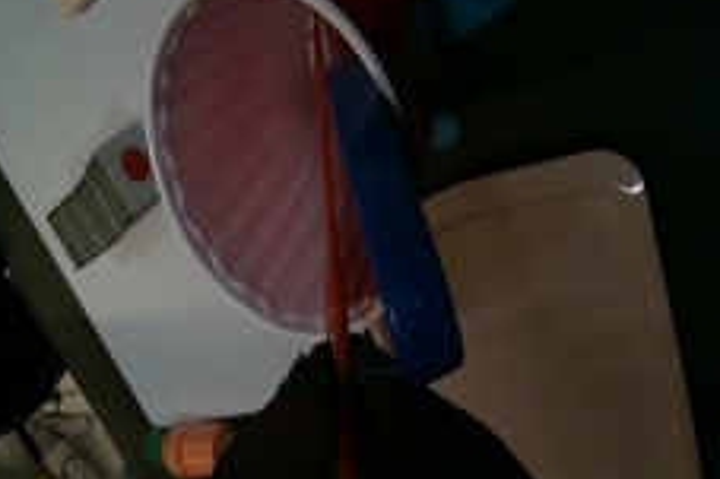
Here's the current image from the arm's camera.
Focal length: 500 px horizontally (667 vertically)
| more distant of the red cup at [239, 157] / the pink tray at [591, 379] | The pink tray |
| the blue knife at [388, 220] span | 7.6 cm |
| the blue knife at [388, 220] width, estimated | 1.4 cm |
